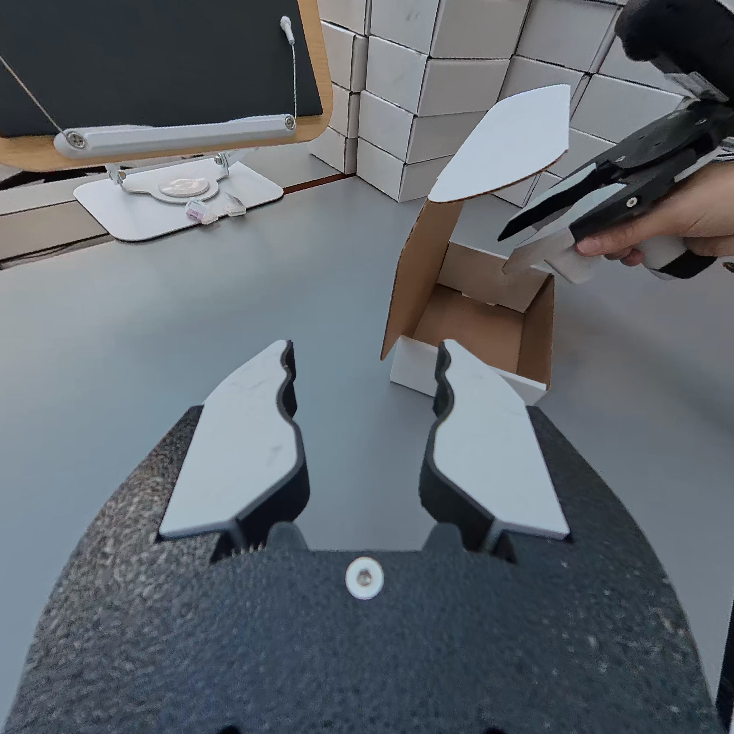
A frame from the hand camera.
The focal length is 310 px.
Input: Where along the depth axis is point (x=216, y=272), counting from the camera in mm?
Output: 329 mm
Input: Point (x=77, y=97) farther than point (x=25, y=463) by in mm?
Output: 52 mm
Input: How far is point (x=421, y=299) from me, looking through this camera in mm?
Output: 266 mm
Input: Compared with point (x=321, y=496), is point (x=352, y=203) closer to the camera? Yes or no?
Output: no
